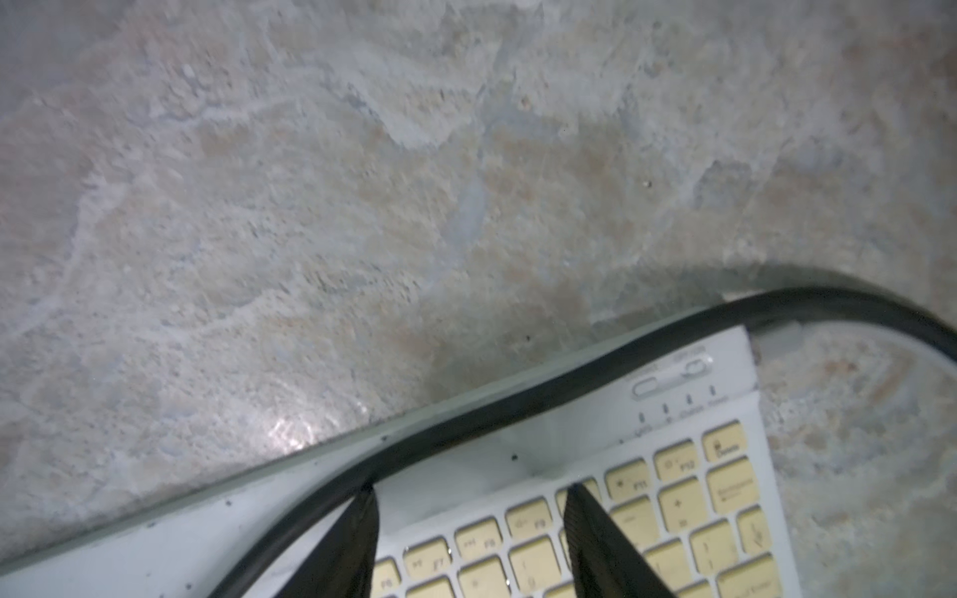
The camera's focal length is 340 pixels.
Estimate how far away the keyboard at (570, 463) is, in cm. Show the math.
Actual size ≈ 12.2 cm
Edge pixels: (423, 463), (771, 463)
Size in the image = 771 − 423 = 348 px
Depth = focal length × actual size ÷ size in the image = 340 × 12.2 ÷ 348 = 11.9 cm
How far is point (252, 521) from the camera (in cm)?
10.7
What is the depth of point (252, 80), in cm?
9.9
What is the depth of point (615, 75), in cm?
10.5
